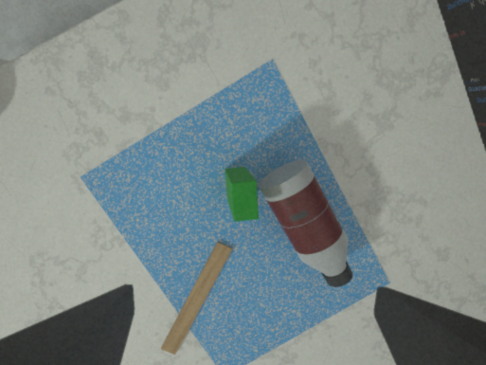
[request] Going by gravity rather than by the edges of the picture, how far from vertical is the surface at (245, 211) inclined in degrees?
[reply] 90
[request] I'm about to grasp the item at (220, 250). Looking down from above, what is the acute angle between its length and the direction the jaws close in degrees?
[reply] 63
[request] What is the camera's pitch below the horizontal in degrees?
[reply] 75
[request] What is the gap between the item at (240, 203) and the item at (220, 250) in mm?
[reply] 49
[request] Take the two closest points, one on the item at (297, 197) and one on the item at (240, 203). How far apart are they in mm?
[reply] 9
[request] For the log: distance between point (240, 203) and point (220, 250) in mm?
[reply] 102
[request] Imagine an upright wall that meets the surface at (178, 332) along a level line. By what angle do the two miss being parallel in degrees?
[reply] 90
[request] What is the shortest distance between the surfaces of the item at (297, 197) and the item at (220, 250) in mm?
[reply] 62
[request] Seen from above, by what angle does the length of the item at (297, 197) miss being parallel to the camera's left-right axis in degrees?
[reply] 60
